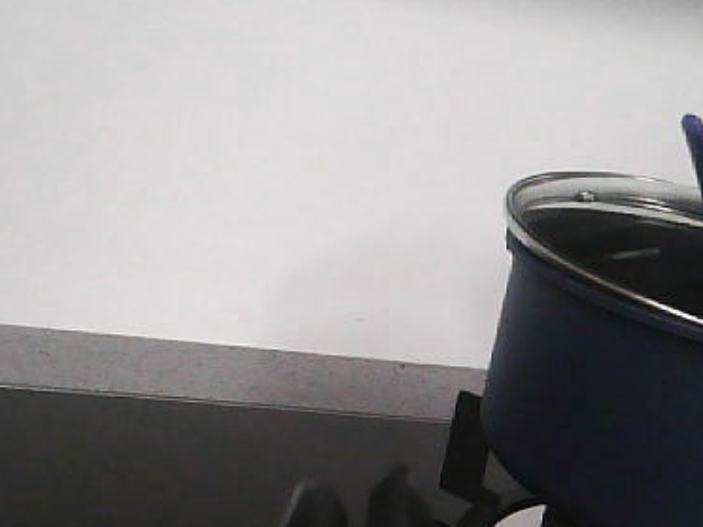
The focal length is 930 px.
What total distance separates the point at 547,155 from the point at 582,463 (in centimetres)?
31.4

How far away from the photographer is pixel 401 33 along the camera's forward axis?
21.66 inches

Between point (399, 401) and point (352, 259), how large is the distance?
0.318 feet

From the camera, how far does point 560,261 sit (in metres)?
0.306

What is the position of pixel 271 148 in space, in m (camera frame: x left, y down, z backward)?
(0.048, -0.069, -0.560)

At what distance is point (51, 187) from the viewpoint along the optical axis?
0.550 m

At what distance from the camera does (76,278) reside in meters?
0.569

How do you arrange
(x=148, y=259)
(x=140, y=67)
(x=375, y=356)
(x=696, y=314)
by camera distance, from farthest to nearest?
(x=375, y=356), (x=148, y=259), (x=140, y=67), (x=696, y=314)

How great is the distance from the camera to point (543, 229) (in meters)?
0.333

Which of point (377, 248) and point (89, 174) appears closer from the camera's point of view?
point (89, 174)

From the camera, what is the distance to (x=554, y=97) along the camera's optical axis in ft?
1.880

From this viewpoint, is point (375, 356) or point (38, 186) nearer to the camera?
point (38, 186)

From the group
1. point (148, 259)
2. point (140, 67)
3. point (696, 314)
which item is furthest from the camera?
point (148, 259)

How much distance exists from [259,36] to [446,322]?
8.47 inches

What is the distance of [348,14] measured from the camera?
1.781ft

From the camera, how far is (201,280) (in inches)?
22.79

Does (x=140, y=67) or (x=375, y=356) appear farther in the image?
(x=375, y=356)

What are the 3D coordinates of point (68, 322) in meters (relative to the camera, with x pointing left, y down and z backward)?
(0.174, 0.036, -0.577)

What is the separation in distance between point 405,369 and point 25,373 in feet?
0.749

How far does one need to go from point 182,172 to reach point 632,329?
34.2cm

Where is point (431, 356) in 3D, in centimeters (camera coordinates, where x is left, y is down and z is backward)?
(-5.3, 6.1, -61.3)

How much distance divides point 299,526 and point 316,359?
1.617 ft

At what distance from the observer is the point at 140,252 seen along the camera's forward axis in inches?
22.39
